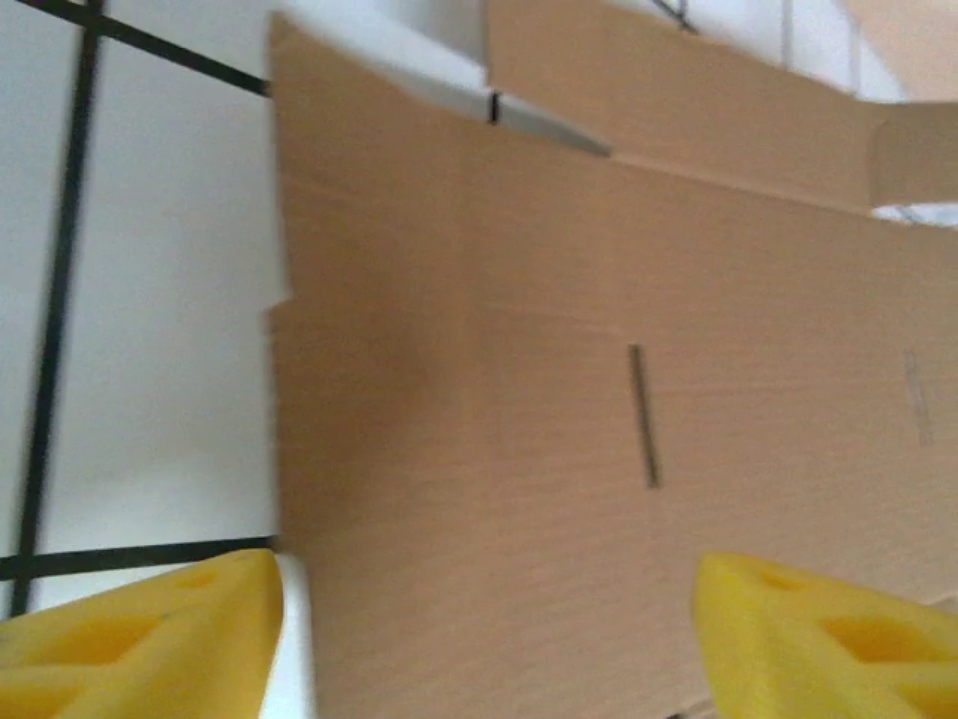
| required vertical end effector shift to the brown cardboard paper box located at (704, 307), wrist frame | Up: 0.6 cm |
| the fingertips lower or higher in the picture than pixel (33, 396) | Lower |
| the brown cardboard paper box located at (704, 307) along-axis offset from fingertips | 10.3 cm |
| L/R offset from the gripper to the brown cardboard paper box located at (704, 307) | Right: 6.9 cm |
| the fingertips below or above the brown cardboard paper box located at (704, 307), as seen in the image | Below |
